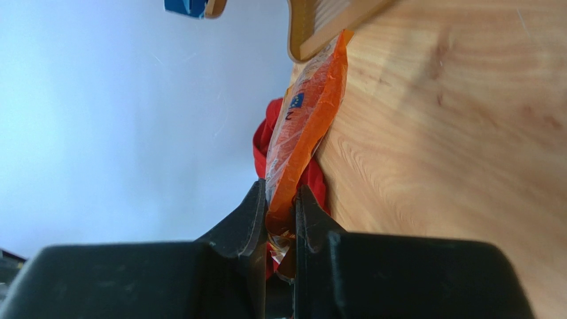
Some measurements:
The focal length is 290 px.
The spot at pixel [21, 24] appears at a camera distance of 43.9 cm.
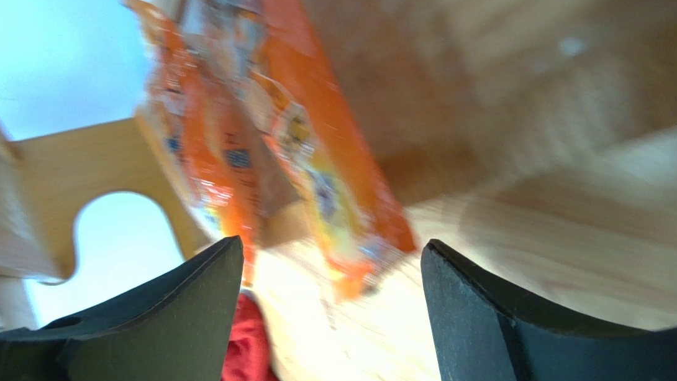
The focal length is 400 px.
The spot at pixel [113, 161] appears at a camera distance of 43.1 cm.
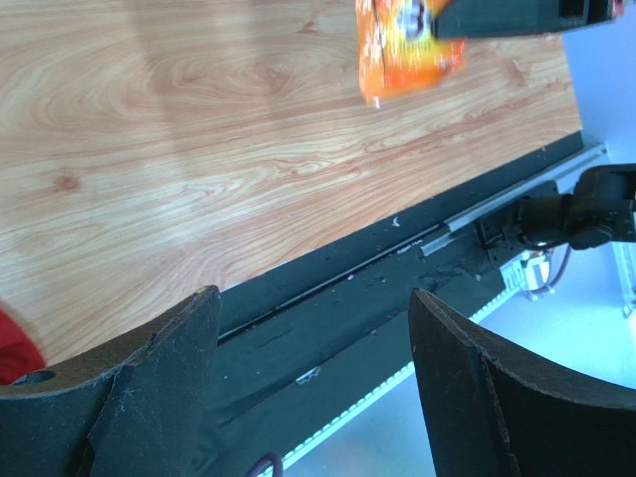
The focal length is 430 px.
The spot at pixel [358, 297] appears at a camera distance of 43.2 cm.
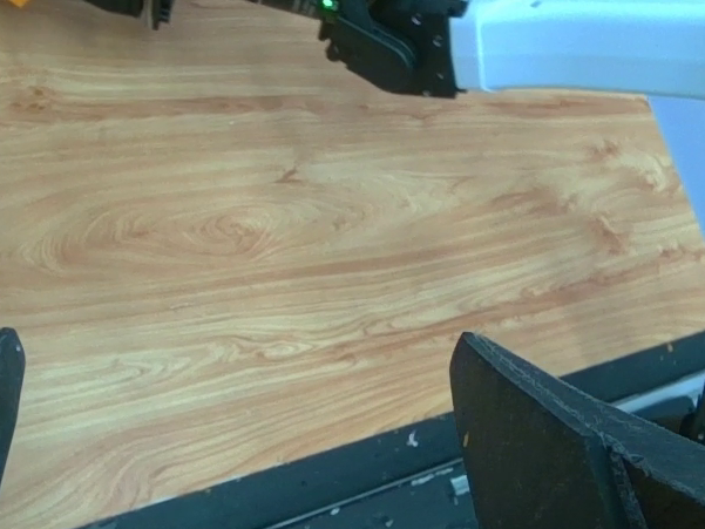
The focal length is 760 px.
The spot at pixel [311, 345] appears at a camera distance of 55.2 cm.
